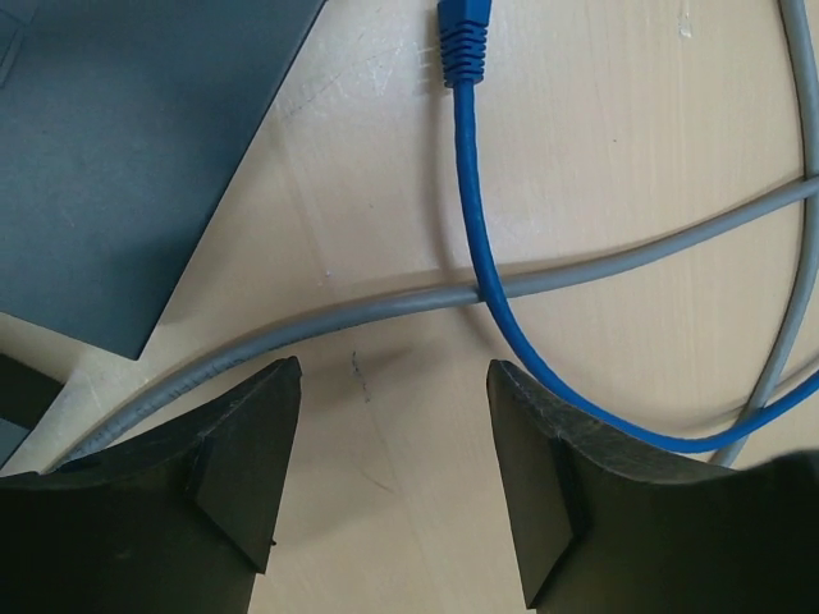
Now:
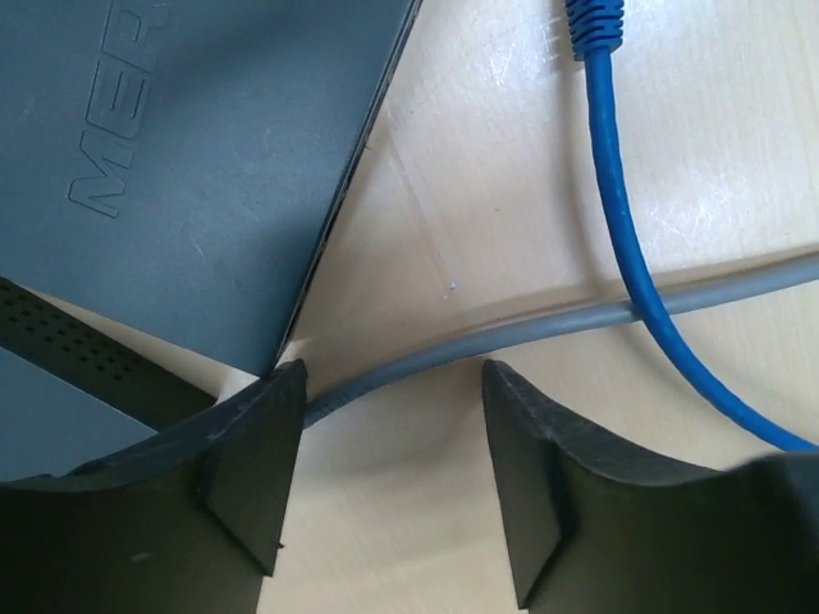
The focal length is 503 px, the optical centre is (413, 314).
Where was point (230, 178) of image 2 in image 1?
[121, 150]
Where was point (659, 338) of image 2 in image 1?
[498, 319]
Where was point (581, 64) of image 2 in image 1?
[450, 90]
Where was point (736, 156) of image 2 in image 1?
[556, 180]
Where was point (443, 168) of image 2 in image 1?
[326, 162]
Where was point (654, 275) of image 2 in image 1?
[498, 268]
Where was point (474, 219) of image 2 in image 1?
[351, 211]
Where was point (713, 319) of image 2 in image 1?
[535, 307]
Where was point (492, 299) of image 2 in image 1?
[362, 285]
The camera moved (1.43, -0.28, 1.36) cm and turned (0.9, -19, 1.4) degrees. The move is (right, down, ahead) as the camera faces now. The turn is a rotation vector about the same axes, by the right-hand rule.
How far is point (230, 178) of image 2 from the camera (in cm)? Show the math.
In image 1: (121, 150)
Lens distortion: small
With the camera's turn undone = (121, 150) rotated by (-0.9, 19, -1.4) degrees = (312, 182)
Parallax in x = 312 - 230 = 82 px
Pixels from centre = 312 - 413 = -101 px
Depth = (focal length * move right - pixels from centre * move ahead) / parallax = (503 * 1.43 - (-101) * 1.36) / 82 = (719.29 - (-137.36)) / 82 = 856.65 / 82 = 10.4 cm
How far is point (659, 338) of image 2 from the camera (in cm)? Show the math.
In image 1: (498, 319)
Lens distortion: small
With the camera's turn undone = (498, 319) rotated by (-0.9, 19, -1.4) degrees = (687, 324)
Parallax in x = 687 - 659 = 28 px
Pixels from centre = 687 - 413 = 274 px
Depth = (focal length * move right - pixels from centre * move ahead) / parallax = (503 * 1.43 - 274 * 1.36) / 28 = (719.29 - 372.64) / 28 = 346.65 / 28 = 12.4 cm
